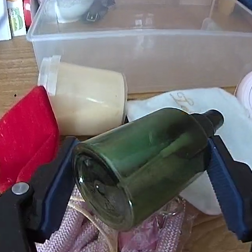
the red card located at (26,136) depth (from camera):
149 mm
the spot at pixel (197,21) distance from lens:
355 mm
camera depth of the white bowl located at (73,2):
312 mm
